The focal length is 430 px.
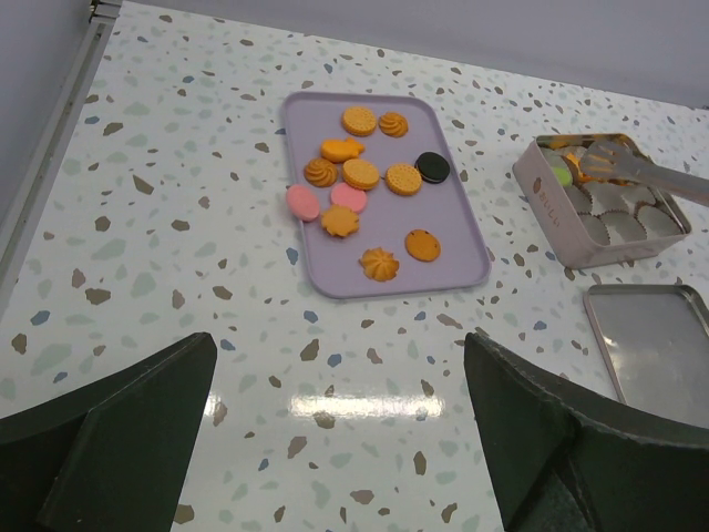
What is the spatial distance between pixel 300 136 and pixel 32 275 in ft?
1.09

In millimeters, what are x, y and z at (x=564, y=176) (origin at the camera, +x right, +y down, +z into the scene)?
(283, -129, 598)

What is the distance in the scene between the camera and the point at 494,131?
0.66m

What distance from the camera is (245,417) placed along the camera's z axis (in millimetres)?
385

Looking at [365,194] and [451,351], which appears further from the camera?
[365,194]

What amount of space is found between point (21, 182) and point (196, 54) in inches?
10.88

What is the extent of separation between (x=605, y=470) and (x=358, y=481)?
1.164ft

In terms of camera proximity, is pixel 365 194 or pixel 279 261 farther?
pixel 365 194

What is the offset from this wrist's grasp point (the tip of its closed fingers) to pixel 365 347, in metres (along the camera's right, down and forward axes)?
(0.012, 0.055, 0.294)

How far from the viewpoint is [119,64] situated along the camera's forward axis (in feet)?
1.80

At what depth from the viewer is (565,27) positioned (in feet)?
2.31

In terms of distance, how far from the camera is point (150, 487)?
10.1 centimetres

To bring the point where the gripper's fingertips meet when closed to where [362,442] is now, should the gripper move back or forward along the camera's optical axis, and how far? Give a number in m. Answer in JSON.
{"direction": "forward", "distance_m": 0.249}

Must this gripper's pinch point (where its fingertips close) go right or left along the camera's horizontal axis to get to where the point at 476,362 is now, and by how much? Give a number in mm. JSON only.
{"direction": "right", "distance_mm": 44}

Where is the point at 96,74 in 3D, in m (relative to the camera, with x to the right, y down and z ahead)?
(-0.330, -0.242, 0.531)

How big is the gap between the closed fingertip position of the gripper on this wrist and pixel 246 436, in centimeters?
27.6

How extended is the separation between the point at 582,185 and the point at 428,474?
1.432ft

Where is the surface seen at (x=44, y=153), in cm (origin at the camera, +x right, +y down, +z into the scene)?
(-35.7, -13.1, 48.0)

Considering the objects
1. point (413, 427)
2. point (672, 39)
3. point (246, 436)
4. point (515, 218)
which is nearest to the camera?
point (246, 436)

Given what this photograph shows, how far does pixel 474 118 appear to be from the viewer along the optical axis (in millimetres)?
660

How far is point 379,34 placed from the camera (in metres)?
0.70

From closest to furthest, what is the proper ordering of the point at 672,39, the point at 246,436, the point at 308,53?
the point at 246,436 < the point at 308,53 < the point at 672,39

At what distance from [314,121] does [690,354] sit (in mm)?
568

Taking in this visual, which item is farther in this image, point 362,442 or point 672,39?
point 672,39

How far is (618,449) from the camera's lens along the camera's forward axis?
62 millimetres

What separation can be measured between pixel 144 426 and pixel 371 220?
435mm

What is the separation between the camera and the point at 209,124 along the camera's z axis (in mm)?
536
